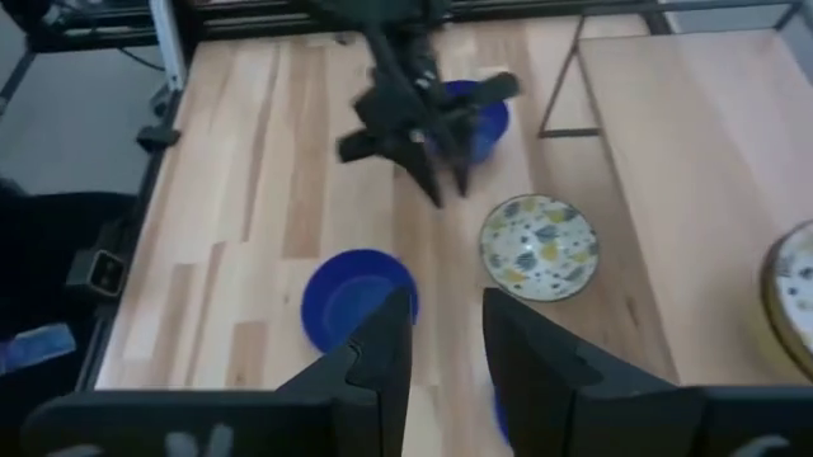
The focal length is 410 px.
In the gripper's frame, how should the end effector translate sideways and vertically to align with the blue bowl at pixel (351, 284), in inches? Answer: 2.9 in left, then 6.3 in down
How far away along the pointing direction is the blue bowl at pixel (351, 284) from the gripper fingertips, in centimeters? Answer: 31.0 cm
